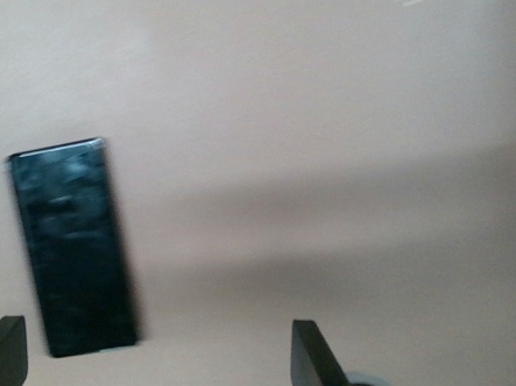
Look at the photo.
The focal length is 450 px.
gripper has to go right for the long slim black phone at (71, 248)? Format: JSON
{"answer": false}
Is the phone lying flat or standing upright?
The phone is lying flat on the surface.
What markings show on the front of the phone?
cloudy, pale smudges or reflections
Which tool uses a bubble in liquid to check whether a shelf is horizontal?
a spirit level
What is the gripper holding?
nothing
